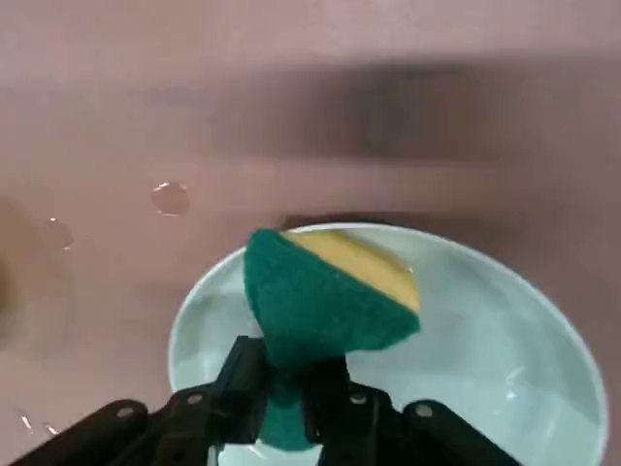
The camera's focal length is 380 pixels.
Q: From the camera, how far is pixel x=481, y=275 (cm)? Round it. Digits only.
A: 14
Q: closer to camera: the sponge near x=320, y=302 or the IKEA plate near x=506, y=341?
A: sponge
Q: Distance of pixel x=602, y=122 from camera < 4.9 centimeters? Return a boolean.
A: False
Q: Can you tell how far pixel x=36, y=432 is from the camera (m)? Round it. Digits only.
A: 0.27
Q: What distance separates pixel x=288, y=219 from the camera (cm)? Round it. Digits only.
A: 16
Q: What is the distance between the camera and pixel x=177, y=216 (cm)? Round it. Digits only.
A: 17
